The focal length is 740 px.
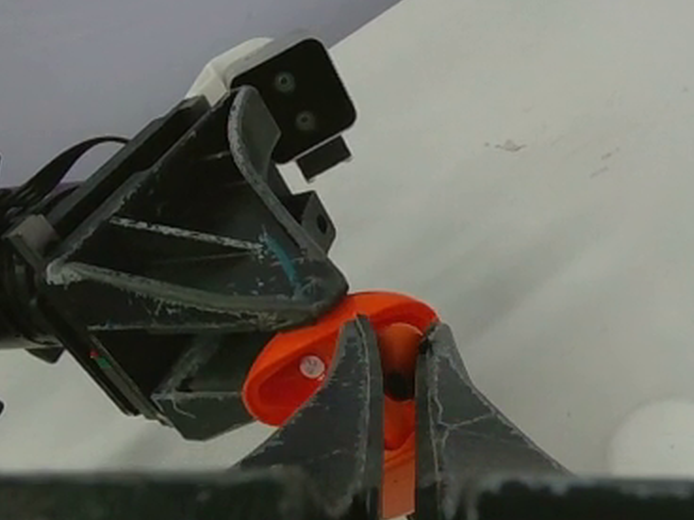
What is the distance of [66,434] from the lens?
1.450 ft

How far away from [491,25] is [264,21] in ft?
0.72

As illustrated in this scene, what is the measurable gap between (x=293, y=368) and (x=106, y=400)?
31.4 centimetres

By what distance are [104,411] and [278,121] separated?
0.768 feet

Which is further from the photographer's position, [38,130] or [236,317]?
[38,130]

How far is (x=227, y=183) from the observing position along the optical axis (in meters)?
0.23

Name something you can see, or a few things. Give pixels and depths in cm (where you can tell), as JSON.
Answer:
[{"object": "open case", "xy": [306, 373]}, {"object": "white round disc", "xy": [677, 445], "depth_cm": 26.5}]

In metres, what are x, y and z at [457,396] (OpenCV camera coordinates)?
(0.015, 0.019, 0.101)

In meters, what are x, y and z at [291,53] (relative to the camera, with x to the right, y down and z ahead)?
(-0.021, -0.079, 0.284)

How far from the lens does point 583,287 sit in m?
0.35

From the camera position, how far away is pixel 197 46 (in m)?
0.66

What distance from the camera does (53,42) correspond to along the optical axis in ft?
2.01

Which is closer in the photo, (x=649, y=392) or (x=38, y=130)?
(x=649, y=392)

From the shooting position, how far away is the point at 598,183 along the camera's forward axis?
0.39 metres

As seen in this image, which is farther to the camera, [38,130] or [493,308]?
[38,130]

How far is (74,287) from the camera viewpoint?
0.19m

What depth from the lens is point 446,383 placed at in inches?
4.20

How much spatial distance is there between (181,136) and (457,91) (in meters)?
0.31
